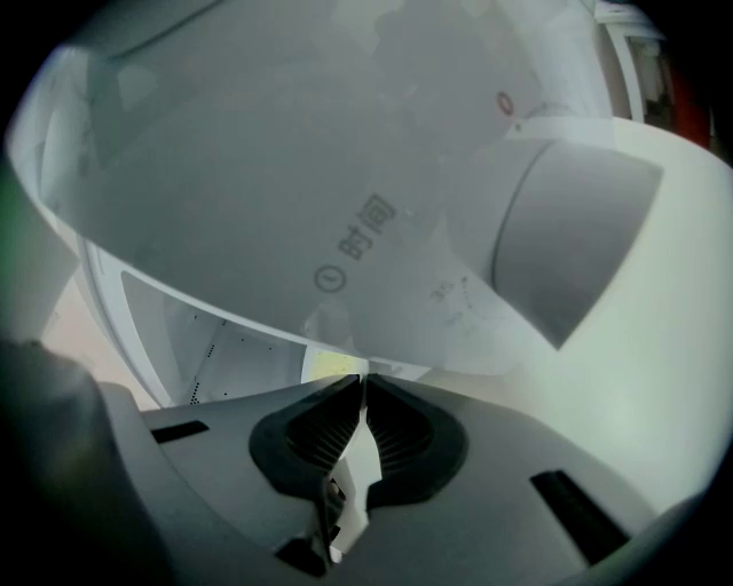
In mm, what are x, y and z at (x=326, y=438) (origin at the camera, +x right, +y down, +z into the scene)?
(-19, 74, 72)

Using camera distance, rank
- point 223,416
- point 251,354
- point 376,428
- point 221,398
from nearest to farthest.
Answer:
point 223,416 < point 376,428 < point 221,398 < point 251,354

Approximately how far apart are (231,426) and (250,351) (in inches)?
14.06

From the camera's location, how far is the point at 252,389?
0.272 m

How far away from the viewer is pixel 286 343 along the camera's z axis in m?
0.394

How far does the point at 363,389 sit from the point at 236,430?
0.074 metres

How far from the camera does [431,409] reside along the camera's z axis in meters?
0.063

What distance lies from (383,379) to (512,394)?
10.2 cm

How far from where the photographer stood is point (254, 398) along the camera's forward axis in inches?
2.45

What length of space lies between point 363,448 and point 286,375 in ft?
0.738

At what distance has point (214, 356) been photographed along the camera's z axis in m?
0.260

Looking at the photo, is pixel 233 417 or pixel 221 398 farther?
pixel 221 398

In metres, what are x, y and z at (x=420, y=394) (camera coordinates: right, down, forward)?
(0.027, 0.049, 0.076)

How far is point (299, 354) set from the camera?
0.373m

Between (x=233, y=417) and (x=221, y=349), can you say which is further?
(x=221, y=349)

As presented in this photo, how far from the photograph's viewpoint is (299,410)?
0.061m

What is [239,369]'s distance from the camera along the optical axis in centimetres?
28.7

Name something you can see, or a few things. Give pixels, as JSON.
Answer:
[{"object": "plate", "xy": [330, 366]}, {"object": "round knob", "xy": [573, 246]}]
